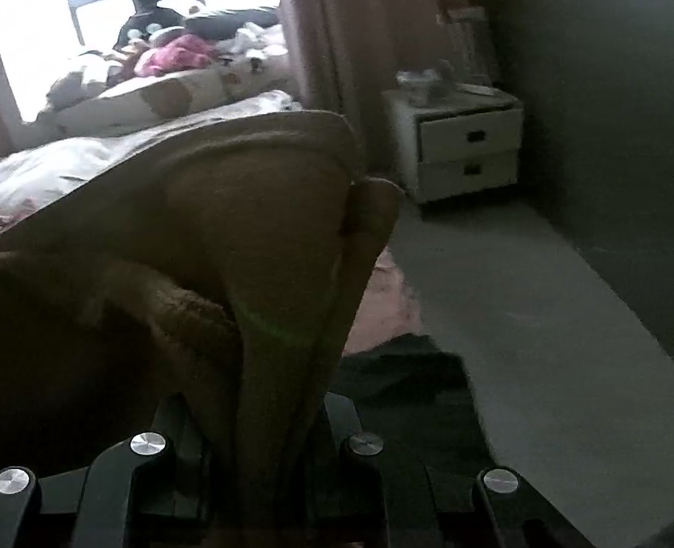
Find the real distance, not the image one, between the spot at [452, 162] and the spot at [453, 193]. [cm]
11.7
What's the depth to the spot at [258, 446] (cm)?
9.1
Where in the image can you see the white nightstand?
[461, 143]
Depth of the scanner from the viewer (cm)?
no scanner in view
